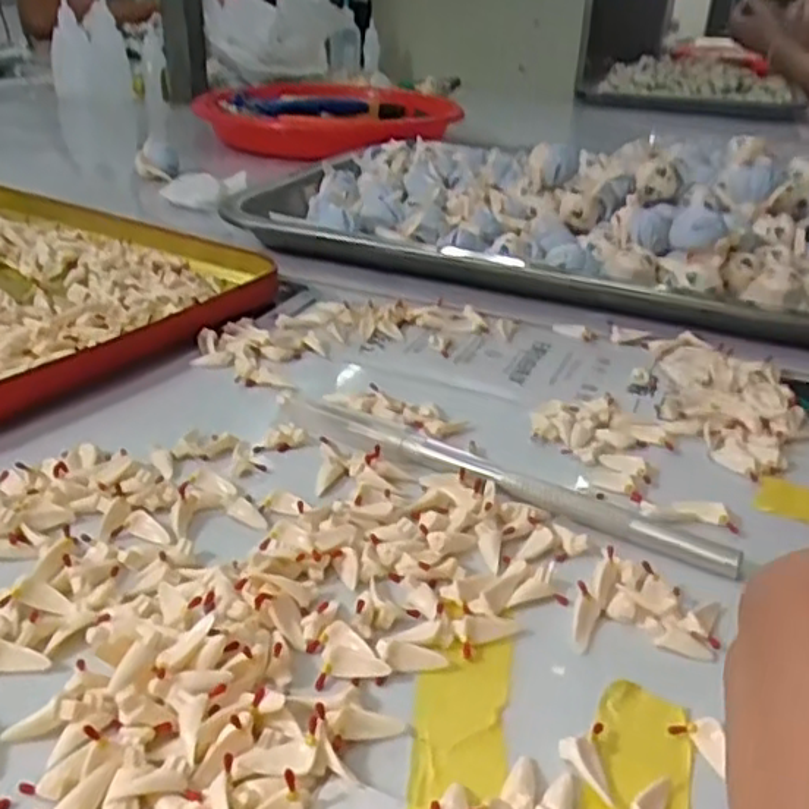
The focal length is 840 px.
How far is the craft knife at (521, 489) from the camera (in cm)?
25.5
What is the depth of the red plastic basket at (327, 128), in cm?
70.6
